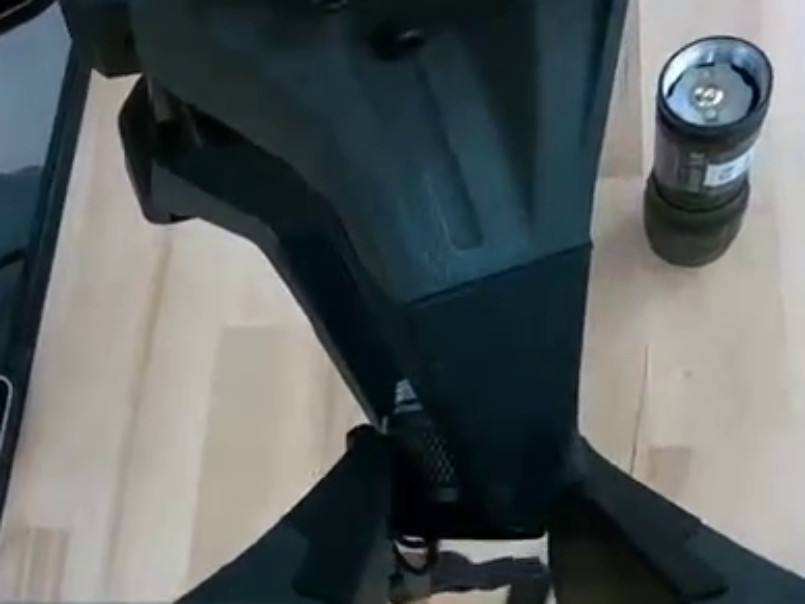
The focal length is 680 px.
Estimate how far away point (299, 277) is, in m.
0.118
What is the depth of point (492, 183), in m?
0.075
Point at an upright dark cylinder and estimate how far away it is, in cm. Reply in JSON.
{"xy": [704, 140], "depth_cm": 17.9}
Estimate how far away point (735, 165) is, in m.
0.192
